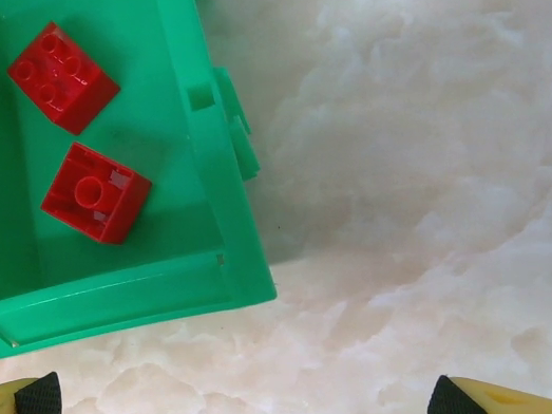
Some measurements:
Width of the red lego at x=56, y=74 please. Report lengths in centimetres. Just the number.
4.2
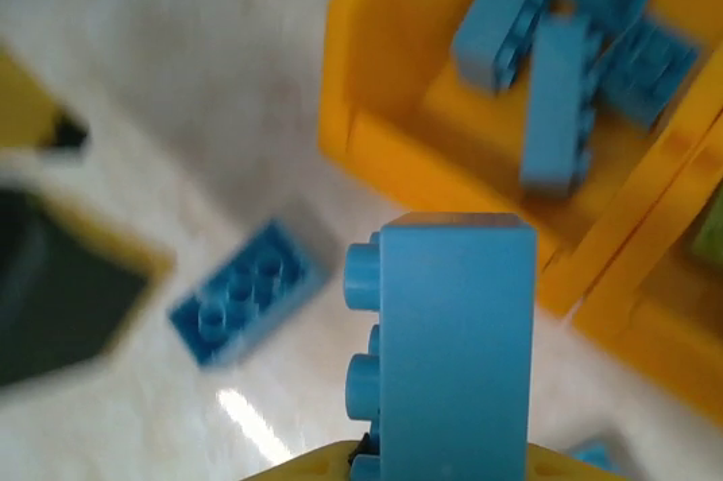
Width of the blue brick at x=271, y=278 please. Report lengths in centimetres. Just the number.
3.5
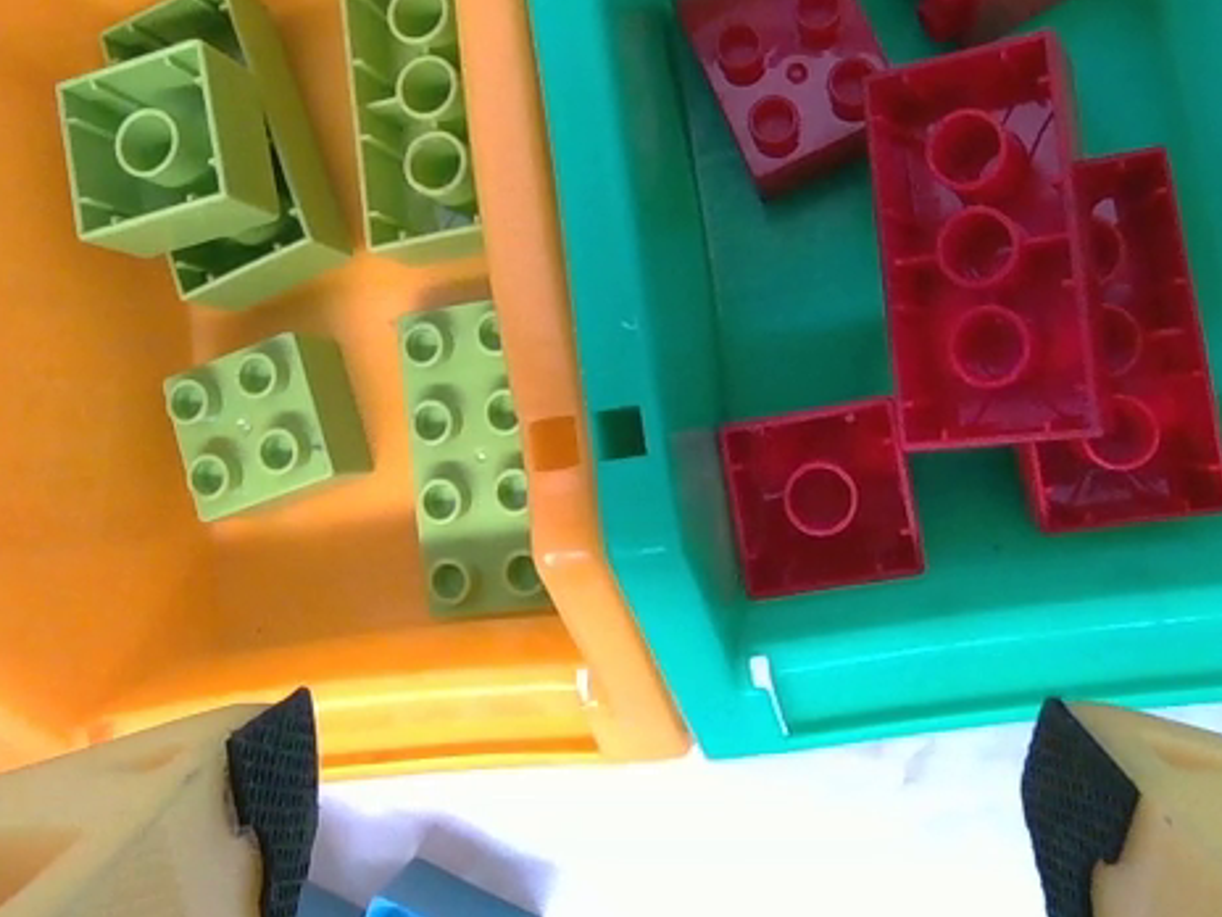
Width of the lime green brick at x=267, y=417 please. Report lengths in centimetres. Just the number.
3.6
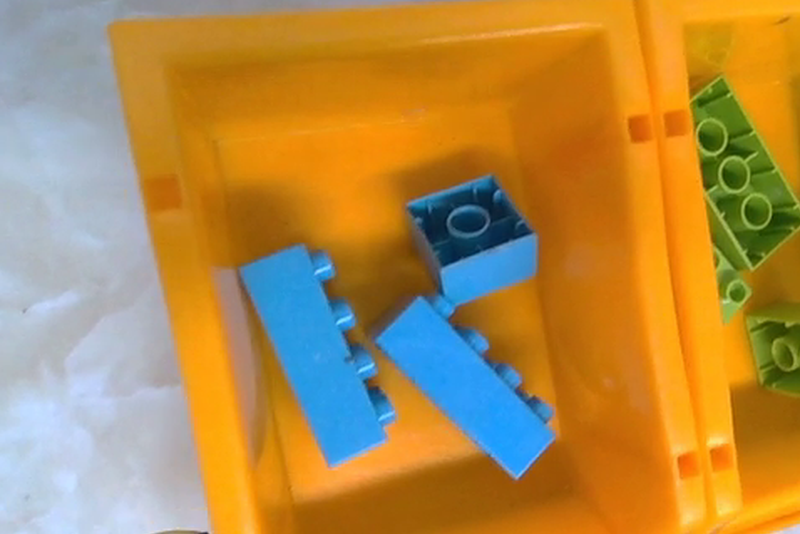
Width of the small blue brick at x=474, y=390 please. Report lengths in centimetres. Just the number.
2.0
